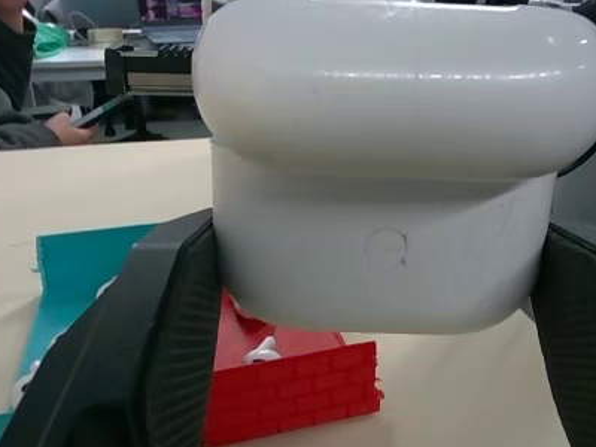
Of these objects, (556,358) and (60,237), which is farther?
(60,237)

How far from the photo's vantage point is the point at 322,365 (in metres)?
0.23

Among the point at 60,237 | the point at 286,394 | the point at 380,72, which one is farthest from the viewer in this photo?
the point at 60,237

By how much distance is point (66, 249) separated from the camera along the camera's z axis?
35.6 centimetres

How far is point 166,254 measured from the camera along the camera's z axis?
0.08 metres

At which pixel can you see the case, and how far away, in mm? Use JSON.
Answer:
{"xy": [401, 181], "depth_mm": 82}

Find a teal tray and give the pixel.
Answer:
(84, 271)

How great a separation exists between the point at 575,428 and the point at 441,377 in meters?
0.20

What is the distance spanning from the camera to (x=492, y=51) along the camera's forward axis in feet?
0.23

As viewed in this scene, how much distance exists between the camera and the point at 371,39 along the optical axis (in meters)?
0.07

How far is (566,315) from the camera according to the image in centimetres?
8.1

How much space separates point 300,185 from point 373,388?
0.583 ft

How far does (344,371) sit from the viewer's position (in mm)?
235

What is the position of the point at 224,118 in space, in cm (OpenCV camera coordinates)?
(-0.9, -1.3, 7.5)

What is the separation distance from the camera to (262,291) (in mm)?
91

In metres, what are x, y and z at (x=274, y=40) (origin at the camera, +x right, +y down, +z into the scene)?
(-0.003, -0.022, 0.072)

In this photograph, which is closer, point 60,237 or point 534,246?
point 534,246

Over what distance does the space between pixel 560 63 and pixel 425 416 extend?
206mm

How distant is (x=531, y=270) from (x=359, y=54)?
42 millimetres
